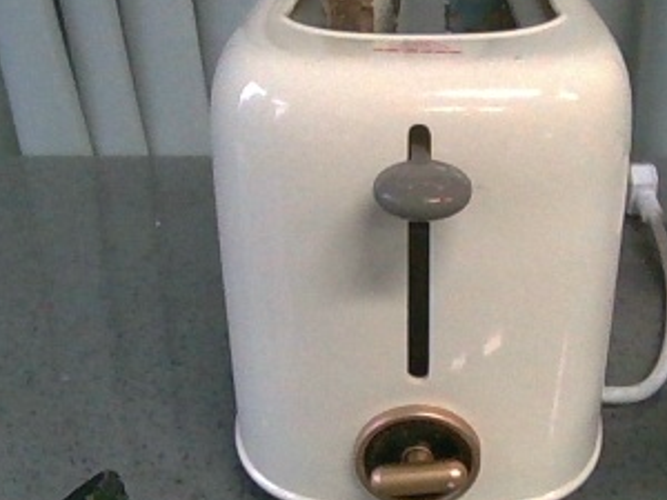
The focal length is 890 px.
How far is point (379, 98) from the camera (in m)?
0.232
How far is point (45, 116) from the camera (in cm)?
61.1
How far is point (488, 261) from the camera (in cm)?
24.9
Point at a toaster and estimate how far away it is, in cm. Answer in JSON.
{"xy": [421, 178], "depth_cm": 21.8}
